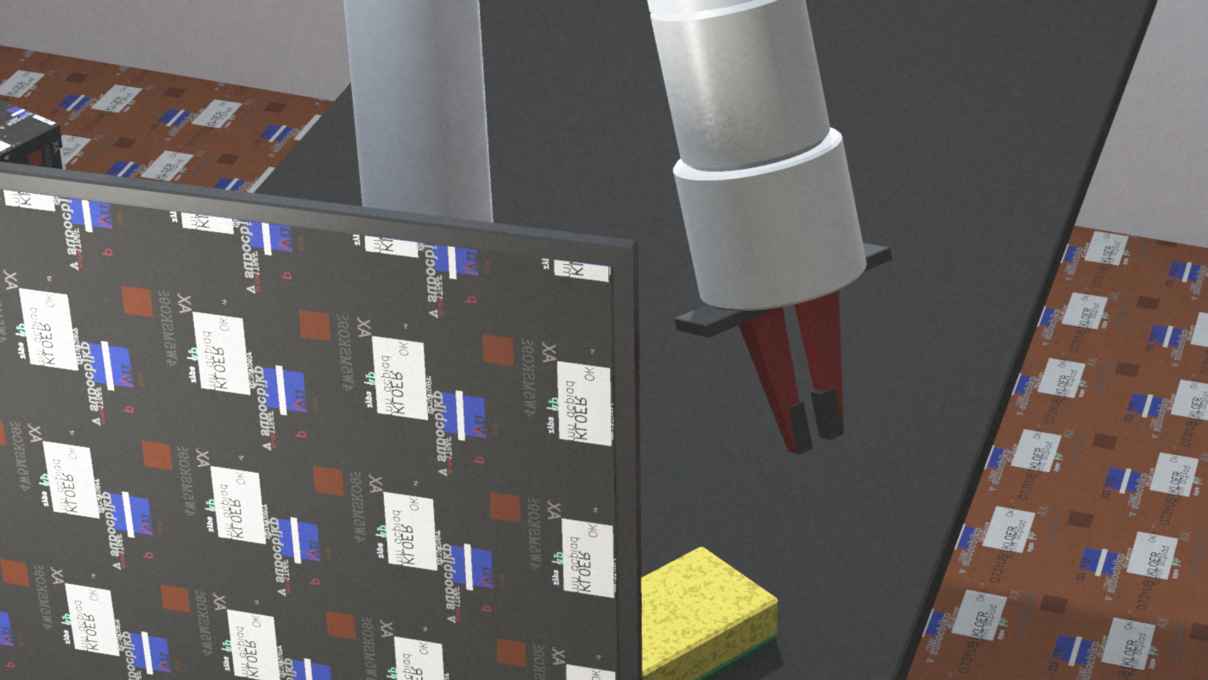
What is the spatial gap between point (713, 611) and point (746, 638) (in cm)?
2.6

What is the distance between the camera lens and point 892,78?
2.221m

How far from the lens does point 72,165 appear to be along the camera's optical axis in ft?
13.327

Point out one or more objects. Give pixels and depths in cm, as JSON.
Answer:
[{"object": "sponge", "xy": [702, 619], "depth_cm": 158.2}]

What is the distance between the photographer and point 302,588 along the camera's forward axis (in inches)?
47.19

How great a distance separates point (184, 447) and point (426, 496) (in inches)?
4.34

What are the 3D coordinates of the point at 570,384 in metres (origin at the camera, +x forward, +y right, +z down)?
(1.100, -0.013, 0.018)

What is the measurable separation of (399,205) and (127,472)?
0.770 ft

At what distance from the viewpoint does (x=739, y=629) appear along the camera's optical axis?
158.5 cm

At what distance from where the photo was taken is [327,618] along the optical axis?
1.204 metres

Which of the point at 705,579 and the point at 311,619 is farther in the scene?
the point at 705,579

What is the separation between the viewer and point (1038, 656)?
3.067 meters

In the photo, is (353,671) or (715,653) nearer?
(353,671)

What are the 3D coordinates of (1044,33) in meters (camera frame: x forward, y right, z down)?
(2.287, 0.371, -0.259)

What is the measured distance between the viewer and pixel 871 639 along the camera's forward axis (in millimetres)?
1617

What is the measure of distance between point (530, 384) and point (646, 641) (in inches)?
19.24

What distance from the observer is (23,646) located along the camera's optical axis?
1.264 meters

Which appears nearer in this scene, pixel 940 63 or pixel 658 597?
pixel 658 597
